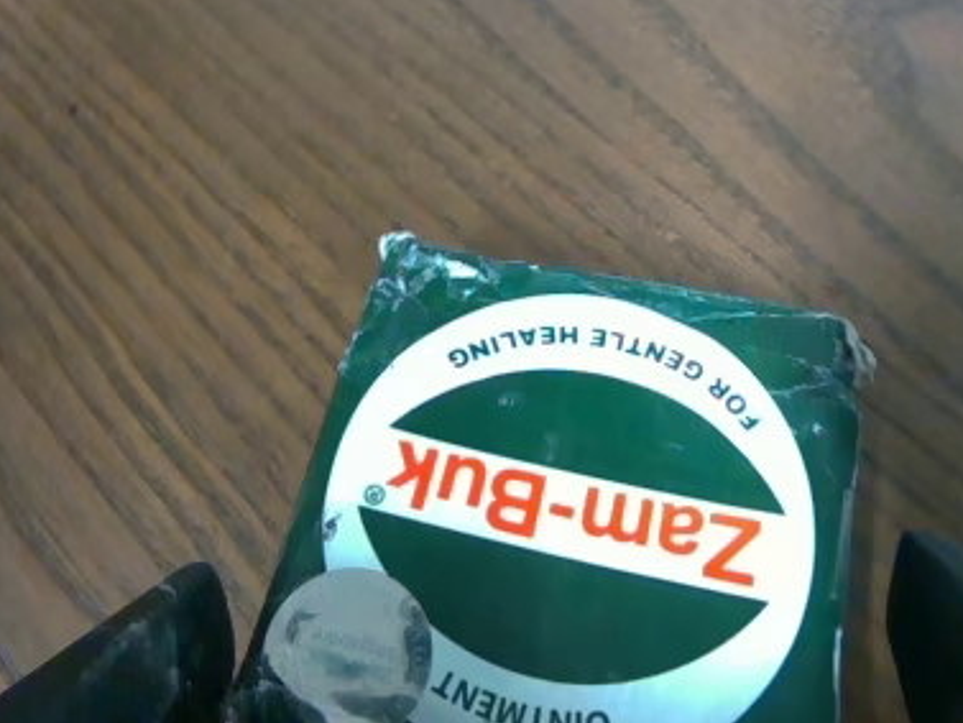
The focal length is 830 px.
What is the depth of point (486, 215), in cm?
13.9
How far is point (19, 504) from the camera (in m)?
0.119
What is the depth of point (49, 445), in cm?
12.3
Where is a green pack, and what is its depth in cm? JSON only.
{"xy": [555, 606], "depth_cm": 8.9}
